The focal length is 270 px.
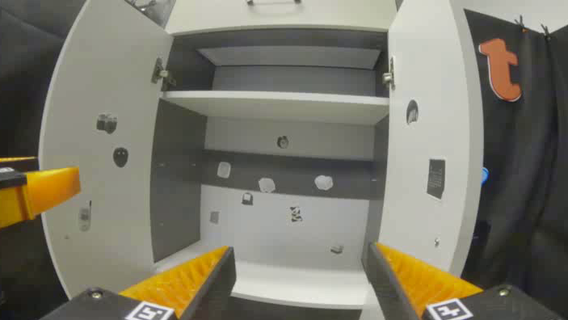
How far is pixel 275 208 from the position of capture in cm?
75.7

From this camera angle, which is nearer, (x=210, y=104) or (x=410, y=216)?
(x=410, y=216)

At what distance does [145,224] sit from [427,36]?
2.080 ft

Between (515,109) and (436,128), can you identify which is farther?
(515,109)

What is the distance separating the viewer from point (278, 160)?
755mm

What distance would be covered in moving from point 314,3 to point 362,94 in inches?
13.54

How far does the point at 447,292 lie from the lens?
0.080 meters

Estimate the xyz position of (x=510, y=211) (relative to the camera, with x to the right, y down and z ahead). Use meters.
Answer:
(0.831, 0.241, 0.680)

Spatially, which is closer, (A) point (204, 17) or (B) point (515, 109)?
(A) point (204, 17)

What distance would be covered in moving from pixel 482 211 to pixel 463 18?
83.4cm

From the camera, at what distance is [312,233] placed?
0.738 m

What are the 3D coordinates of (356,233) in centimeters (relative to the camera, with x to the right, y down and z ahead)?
(21.0, 24.7, 71.5)

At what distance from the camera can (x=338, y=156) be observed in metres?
0.726

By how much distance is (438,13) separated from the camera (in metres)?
0.209

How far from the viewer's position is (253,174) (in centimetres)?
76.7

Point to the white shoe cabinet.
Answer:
[283, 107]

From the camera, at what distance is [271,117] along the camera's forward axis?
0.701 metres

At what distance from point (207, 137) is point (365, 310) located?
0.680 m
